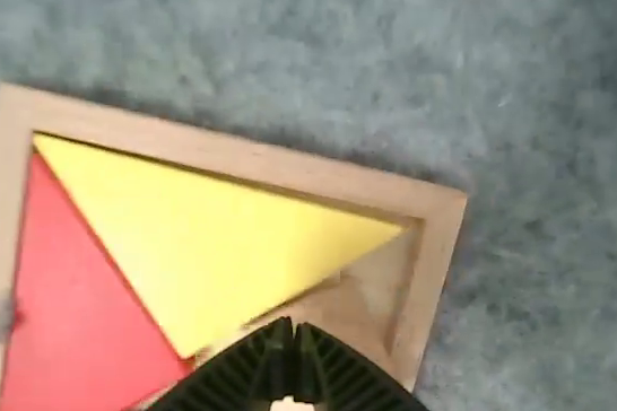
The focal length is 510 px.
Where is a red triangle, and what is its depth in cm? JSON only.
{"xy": [87, 355], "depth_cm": 14.1}
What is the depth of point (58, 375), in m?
0.14
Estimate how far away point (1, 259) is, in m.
0.14
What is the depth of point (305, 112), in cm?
13.7
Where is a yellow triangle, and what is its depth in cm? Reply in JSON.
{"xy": [213, 252], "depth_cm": 13.7}
